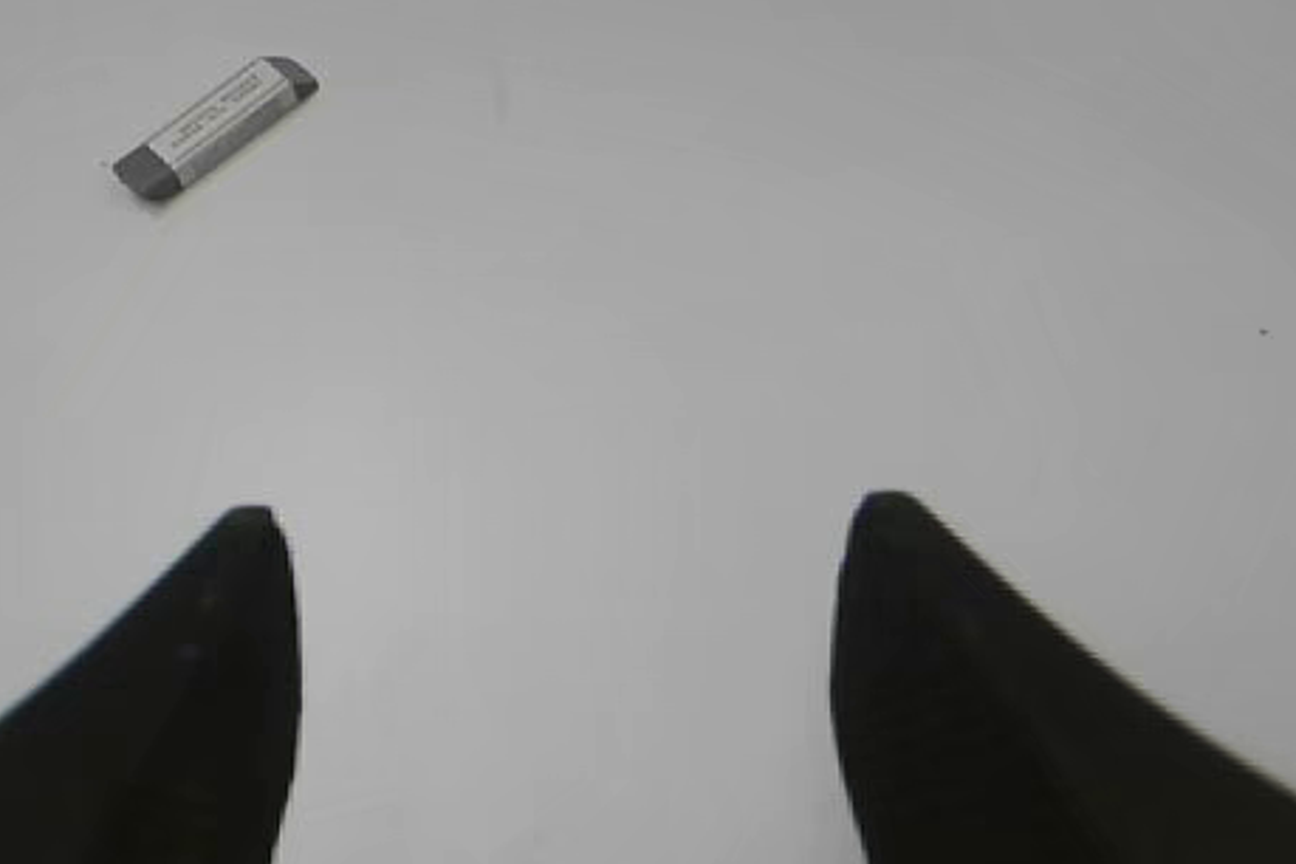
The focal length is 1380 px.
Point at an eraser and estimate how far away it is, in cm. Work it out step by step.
Pixel: (213, 131)
Edges: (129, 191), (299, 65)
Span in the image = √((299 − 129)² + (191 − 65)²) = 212 px
True span ≈ 6.3 cm
Distance = focal length × true span / span in the image = 1380 × 6.3 / 212 = 41.0 cm
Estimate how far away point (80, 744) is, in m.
0.082
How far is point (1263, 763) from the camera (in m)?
0.321
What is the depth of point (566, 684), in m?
0.337
